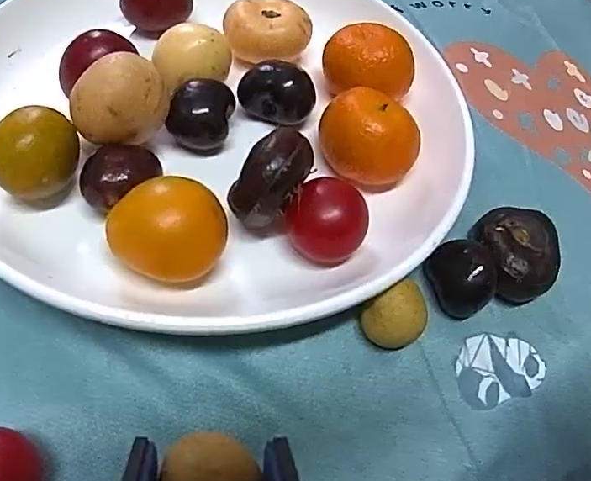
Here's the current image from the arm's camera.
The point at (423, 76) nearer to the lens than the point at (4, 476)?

no

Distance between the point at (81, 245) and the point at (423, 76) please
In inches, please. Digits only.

7.5

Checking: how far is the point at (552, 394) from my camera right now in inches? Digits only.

7.9

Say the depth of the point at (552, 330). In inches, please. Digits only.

8.7

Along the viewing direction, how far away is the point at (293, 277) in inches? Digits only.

7.8

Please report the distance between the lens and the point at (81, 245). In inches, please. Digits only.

7.5

